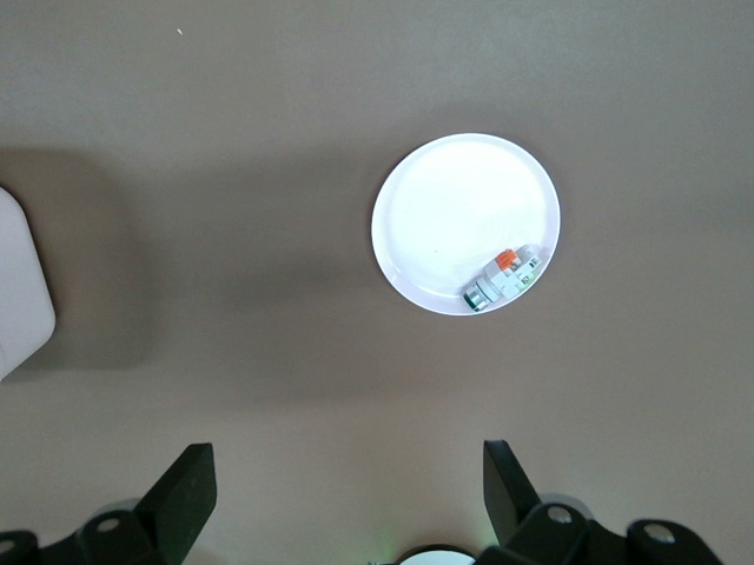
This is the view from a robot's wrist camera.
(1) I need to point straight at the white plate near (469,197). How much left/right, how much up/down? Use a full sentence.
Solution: Aligning the claw with the white plate near (469,197) in the gripper frame takes 102 mm to the right and 112 mm up.
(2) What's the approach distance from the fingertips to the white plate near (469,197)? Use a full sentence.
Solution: Along the gripper's pointing direction, the white plate near (469,197) lies ahead of the fingertips by 300 mm.
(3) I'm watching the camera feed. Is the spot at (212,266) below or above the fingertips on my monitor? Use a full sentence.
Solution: The spot at (212,266) appears above the fingertips in the camera image.
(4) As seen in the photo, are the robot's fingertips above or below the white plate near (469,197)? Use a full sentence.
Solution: In the photo, the robot's fingertips are below the white plate near (469,197).
